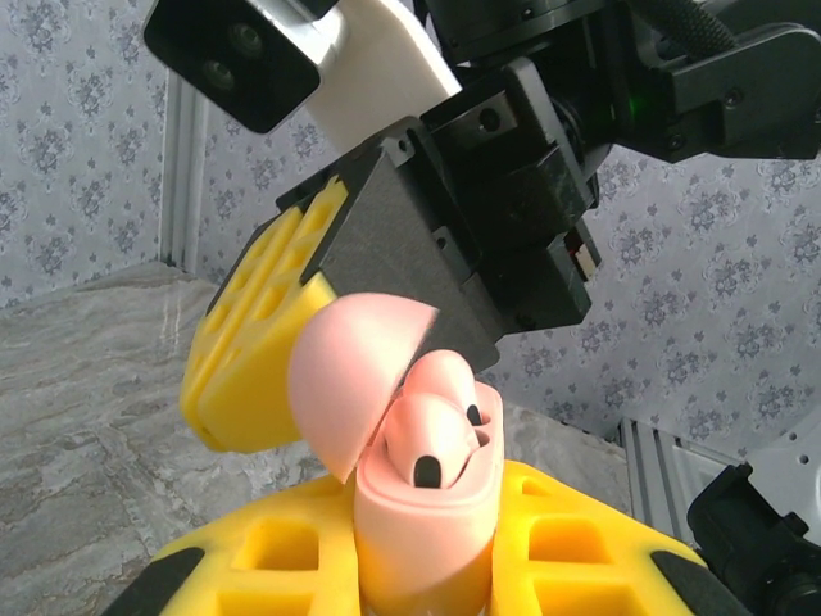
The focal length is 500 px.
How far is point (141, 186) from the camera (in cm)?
72.8
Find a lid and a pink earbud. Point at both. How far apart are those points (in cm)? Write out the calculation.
Lid: pixel (354, 352), depth ~ 6.6 cm
Pink earbud: pixel (431, 442), depth ~ 6.4 cm
Offset in the image plane ~ 1.5 cm
Depth offset = 6.6 - 6.4 = 0.2 cm
Distance = sqrt(offset in the image plane**2 + depth offset**2) = sqrt(1.5**2 + 0.2**2) = 1.5 cm
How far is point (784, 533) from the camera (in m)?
0.296
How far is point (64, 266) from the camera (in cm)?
65.3
